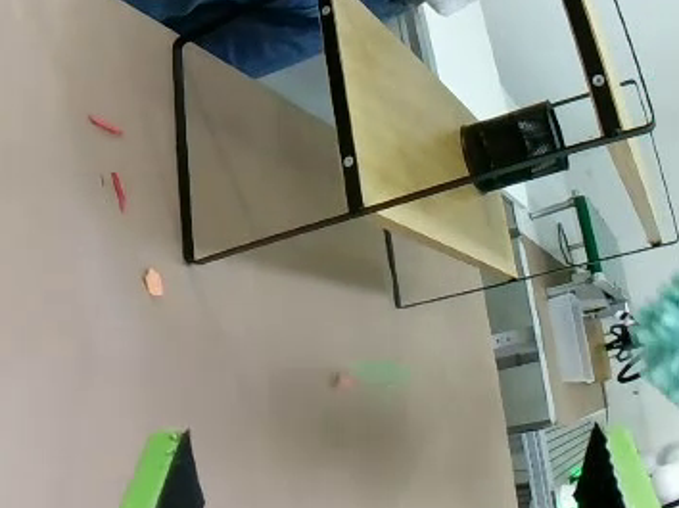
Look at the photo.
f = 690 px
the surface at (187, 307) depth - 54.1 centimeters
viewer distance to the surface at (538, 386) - 200.8 centimeters
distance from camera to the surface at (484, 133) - 72.8 centimeters
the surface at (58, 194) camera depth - 45.6 centimeters
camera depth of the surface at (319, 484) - 62.7 centimeters
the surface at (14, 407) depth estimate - 37.6 centimeters
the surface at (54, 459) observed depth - 39.0 centimeters
